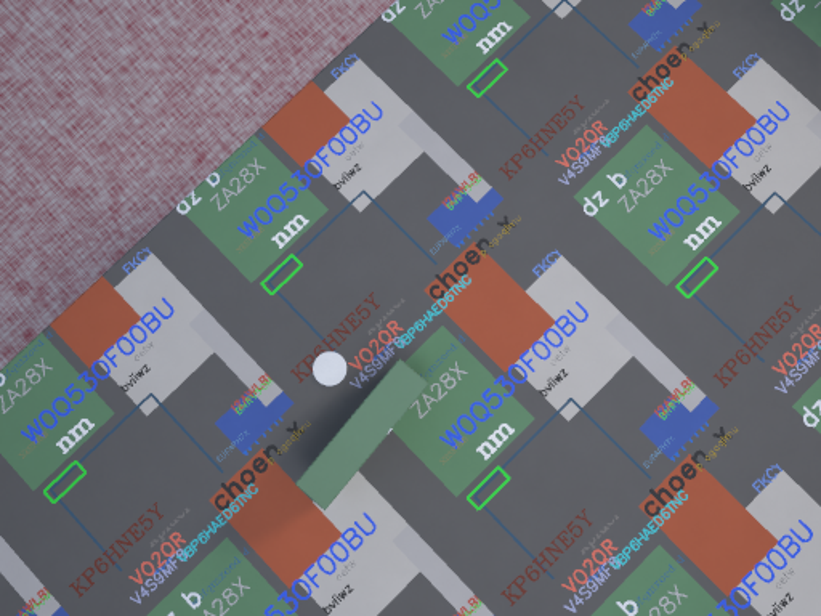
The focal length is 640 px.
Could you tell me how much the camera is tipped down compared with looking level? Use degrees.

84

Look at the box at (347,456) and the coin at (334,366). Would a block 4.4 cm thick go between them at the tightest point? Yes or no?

No.

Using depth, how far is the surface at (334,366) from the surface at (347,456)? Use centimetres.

8.3

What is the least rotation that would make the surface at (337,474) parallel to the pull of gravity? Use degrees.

90

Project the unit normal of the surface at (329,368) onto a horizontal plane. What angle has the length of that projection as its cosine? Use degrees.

90

